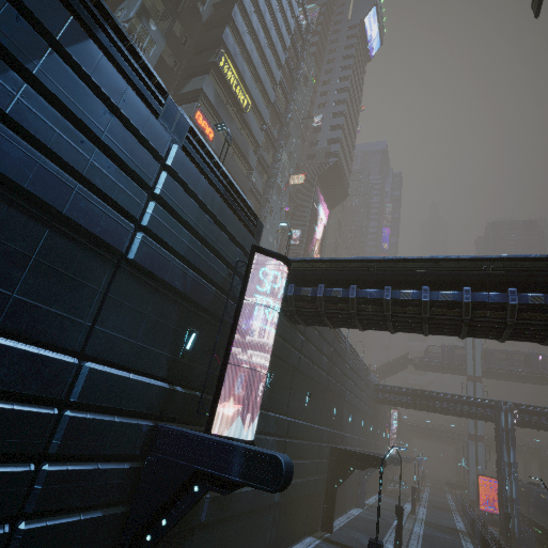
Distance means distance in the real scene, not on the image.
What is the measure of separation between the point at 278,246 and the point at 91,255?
38767 mm

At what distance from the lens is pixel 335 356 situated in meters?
24.2

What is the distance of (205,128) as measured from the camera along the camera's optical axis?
2616 centimetres

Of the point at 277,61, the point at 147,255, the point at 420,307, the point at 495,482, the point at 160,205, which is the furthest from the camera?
the point at 495,482

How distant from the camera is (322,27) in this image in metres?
67.5

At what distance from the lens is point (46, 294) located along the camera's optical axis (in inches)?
253

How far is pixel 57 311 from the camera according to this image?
6608 millimetres

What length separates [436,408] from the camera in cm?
3665

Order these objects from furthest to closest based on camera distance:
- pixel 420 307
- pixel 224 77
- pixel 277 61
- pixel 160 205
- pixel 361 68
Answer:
1. pixel 361 68
2. pixel 277 61
3. pixel 224 77
4. pixel 420 307
5. pixel 160 205

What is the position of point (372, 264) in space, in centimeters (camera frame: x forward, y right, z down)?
(1379, 397, -38)

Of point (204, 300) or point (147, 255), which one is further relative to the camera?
point (204, 300)

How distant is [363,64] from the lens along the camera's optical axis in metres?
72.6

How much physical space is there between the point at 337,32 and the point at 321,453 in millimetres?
77800

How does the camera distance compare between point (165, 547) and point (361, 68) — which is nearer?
point (165, 547)

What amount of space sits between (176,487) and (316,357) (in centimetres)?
1350

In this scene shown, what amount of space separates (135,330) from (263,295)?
6.45m

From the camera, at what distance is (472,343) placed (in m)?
58.6

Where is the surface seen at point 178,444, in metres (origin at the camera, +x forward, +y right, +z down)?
(8.18, -2.29, 4.13)

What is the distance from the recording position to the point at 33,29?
245 inches

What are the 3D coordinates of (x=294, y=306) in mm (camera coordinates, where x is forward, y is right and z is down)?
(14843, 885, 1404)

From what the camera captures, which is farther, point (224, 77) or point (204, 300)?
point (224, 77)

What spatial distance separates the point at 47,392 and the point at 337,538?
69.6ft

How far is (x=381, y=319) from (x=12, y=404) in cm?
1204
